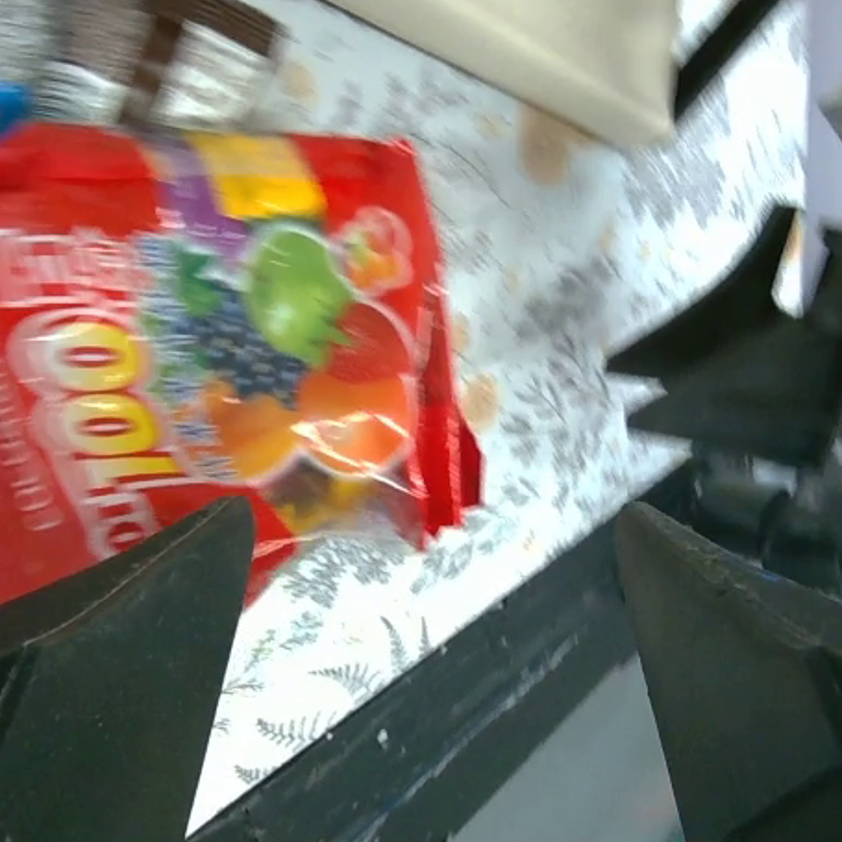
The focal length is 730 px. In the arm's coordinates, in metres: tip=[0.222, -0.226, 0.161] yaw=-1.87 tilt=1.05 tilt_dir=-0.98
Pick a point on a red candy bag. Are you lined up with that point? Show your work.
Red candy bag: pixel (123, 330)
Spot straight below the gripper: (265, 475)
Gap right in the image ≈ -0.029 m
Gap up in the image ≈ 0.037 m
Image right, in the arm's axes = (cos(yaw), sin(yaw)) = (cos(-1.87), sin(-1.87)) = (-0.295, -0.956)
Image up, in the arm's axes = (-sin(yaw), cos(yaw)) = (0.956, -0.295)
Move = gap right × image right + gap up × image up = -0.029 × (-0.295, -0.956) + 0.037 × (0.956, -0.295) = (0.044, 0.017) m
New position = tip + move = (0.222, -0.226) + (0.044, 0.017) = (0.266, -0.209) m
Length of the move = √(0.044² + 0.017²) = 0.047 m
Lined up (within 0.02 m)? 0.047 ≥ 0.02, so no
